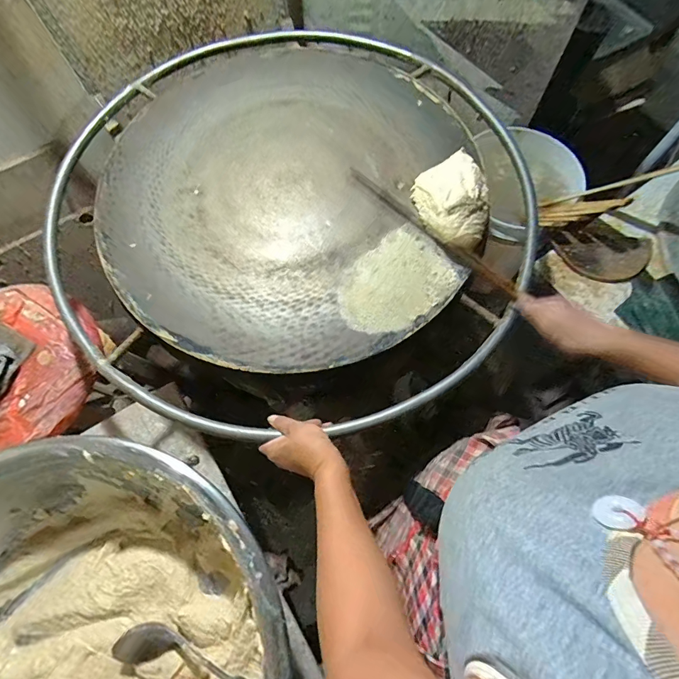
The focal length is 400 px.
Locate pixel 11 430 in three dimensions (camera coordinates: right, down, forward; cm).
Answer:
(-56.4, 15.7, 68.8)

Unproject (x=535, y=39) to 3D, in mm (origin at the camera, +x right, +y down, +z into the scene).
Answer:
(423, -645, 862)

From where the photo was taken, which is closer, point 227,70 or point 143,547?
point 143,547

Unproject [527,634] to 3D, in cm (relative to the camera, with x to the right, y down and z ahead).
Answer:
(8.8, 13.8, 18.7)

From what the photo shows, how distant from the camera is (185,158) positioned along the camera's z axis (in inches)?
27.32

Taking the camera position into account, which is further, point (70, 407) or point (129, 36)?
point (129, 36)

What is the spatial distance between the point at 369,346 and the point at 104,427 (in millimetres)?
515

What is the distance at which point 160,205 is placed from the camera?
658 millimetres

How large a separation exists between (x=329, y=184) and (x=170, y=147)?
29.3cm

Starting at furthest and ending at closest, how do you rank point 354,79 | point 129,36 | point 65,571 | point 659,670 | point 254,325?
point 129,36 → point 354,79 → point 65,571 → point 254,325 → point 659,670

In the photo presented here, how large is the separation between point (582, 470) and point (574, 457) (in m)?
0.01

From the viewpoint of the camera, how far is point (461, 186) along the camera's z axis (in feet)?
1.92

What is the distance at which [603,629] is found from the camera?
175 millimetres

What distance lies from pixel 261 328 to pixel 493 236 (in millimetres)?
566

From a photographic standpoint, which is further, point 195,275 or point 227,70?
point 227,70

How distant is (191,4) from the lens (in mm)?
842

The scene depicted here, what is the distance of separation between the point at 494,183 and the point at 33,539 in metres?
1.20

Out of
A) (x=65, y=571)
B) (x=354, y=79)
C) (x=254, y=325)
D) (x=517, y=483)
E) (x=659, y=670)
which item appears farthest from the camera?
(x=354, y=79)

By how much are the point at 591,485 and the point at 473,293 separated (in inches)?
19.78

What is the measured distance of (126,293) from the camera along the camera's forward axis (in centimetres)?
60.7

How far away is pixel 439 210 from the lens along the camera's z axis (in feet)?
1.94

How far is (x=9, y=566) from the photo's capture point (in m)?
0.66

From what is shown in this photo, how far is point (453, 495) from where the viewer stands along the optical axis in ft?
0.97
